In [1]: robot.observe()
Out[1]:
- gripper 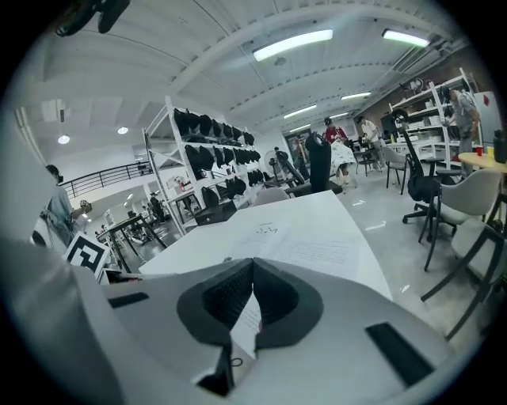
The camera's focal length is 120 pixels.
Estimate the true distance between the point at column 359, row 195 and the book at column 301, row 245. 230.5 centimeters
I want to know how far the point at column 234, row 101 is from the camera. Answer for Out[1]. 243.8 centimeters
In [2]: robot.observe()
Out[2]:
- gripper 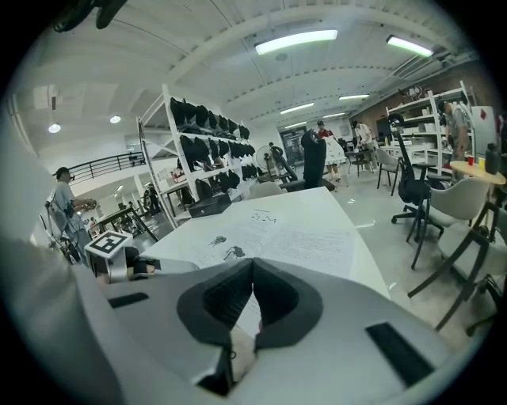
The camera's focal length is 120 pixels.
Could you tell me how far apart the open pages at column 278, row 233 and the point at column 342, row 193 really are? 235.1 centimeters
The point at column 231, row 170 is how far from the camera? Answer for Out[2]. 156.9 centimeters
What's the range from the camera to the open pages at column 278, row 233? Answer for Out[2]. 30.8 centimeters
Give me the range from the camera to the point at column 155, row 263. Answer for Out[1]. 39.5 centimeters
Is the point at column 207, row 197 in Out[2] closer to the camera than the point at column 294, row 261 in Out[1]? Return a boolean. false
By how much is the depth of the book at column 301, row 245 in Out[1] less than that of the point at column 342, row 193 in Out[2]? 172.2 centimeters
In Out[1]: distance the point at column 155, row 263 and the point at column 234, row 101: 343.5 centimeters
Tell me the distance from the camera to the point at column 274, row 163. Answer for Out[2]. 461.6 centimeters
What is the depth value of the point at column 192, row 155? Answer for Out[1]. 94.0 centimeters
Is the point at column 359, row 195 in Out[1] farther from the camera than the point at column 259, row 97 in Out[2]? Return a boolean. false
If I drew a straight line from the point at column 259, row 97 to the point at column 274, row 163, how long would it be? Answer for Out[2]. 242.9 centimeters
